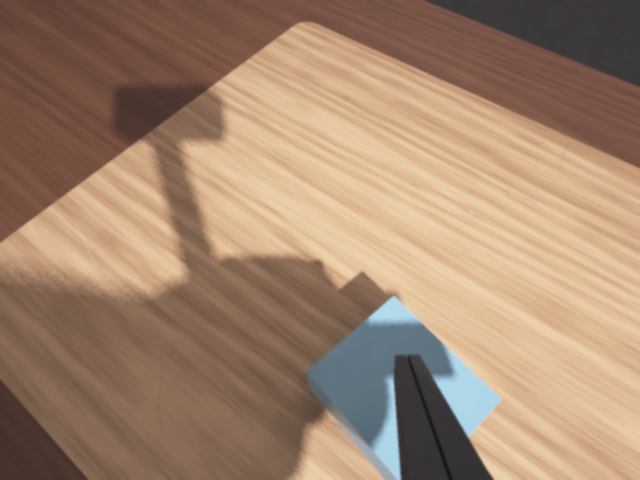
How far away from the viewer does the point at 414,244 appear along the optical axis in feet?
0.737

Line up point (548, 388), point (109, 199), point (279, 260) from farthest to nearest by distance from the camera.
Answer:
point (109, 199), point (279, 260), point (548, 388)

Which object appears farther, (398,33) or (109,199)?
(398,33)

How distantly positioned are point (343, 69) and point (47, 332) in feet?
0.787

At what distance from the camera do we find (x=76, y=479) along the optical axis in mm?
169

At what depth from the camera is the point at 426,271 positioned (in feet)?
0.709

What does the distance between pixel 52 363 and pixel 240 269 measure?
0.094 m

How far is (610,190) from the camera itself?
0.242 m

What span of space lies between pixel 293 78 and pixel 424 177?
11.9 cm

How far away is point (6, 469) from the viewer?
171 mm

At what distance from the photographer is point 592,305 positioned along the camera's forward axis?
0.675 feet

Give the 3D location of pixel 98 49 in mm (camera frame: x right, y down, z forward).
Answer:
(-164, -141, 315)

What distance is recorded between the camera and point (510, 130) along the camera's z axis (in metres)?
0.268

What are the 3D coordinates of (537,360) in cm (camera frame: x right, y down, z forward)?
(9.8, 5.4, 19.2)

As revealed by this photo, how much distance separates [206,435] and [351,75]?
0.785 feet

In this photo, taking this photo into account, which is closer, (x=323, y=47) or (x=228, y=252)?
(x=228, y=252)

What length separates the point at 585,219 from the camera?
0.232m

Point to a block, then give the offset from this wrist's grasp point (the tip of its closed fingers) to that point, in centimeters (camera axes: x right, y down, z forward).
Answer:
(369, 382), offset (-0.6, 1.8, 3.8)
